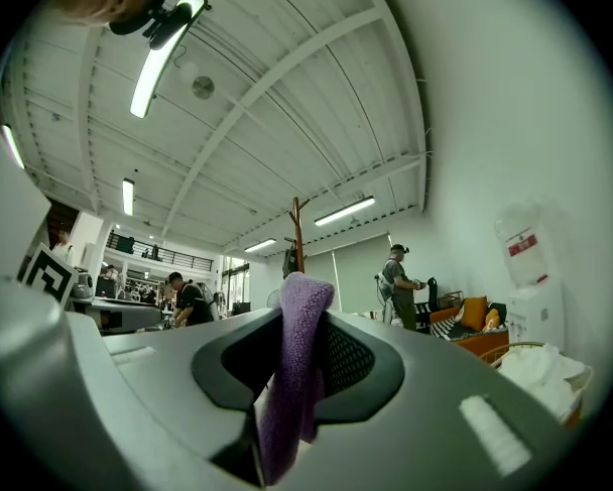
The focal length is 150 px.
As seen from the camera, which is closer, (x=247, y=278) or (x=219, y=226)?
(x=219, y=226)

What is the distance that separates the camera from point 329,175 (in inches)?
87.67

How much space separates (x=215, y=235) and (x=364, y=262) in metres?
4.064

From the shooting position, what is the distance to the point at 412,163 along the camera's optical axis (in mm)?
1800

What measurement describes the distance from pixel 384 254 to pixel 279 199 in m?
2.888

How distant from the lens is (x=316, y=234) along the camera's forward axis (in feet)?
14.137

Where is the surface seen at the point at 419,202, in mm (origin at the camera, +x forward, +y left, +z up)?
(2861, -2518, 922)

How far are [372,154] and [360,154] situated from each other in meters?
0.187

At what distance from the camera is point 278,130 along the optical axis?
4.759 feet

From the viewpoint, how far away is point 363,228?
4.024m

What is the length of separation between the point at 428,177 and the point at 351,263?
2.764m

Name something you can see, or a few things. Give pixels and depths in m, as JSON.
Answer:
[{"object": "purple cloth", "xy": [295, 367], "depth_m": 0.079}]

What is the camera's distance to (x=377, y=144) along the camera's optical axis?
1719 millimetres

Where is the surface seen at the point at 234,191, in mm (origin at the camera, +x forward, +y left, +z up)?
(2303, 1206, 903)

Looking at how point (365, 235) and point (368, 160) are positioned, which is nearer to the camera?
point (368, 160)

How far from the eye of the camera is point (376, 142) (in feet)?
5.540

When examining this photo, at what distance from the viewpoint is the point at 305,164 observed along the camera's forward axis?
1970mm

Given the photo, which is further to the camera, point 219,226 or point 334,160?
point 219,226
